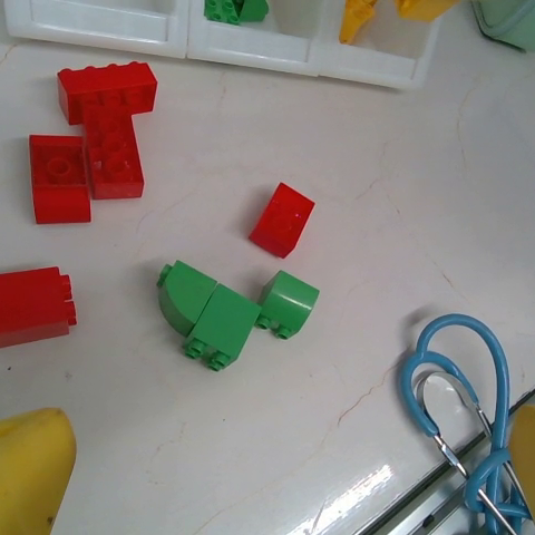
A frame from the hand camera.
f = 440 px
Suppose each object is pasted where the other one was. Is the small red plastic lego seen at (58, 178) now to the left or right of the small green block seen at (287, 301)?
right

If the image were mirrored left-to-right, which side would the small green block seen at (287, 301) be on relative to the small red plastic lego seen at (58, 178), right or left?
left

